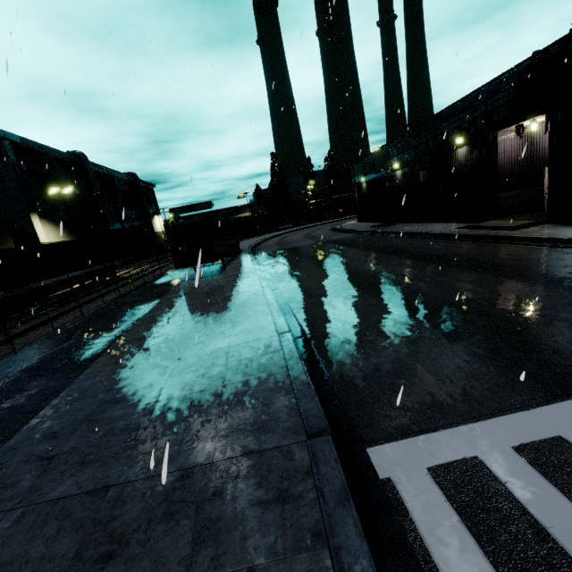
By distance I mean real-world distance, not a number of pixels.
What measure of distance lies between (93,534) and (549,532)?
4.43m

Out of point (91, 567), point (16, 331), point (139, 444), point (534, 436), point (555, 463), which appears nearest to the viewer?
point (91, 567)

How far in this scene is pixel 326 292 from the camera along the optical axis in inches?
432

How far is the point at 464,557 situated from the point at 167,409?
14.4ft

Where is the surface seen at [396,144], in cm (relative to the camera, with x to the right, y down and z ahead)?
(1057, -1357, 2739)

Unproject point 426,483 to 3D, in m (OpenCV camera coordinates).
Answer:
(1.55, 2.18, 3.15)

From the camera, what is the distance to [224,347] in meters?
7.12

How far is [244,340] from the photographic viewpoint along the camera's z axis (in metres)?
7.27

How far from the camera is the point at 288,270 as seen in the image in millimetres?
16969

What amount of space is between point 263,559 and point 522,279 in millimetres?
9727

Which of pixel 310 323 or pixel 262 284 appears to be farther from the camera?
pixel 262 284

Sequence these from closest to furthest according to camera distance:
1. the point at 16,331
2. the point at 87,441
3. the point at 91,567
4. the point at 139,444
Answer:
1. the point at 91,567
2. the point at 139,444
3. the point at 87,441
4. the point at 16,331

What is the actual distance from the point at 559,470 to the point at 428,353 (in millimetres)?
2670

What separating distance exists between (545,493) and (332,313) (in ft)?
20.2

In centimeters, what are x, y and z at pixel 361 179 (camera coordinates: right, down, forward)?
(995, -1407, 3769)

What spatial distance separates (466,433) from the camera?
3.68 metres

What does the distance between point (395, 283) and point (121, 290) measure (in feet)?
60.3

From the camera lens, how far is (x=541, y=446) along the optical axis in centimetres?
333

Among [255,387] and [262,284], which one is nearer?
[255,387]

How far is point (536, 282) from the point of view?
8023 millimetres

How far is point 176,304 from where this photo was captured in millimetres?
12688

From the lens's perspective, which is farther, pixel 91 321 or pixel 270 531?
pixel 91 321

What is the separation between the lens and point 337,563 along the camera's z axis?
2361 millimetres
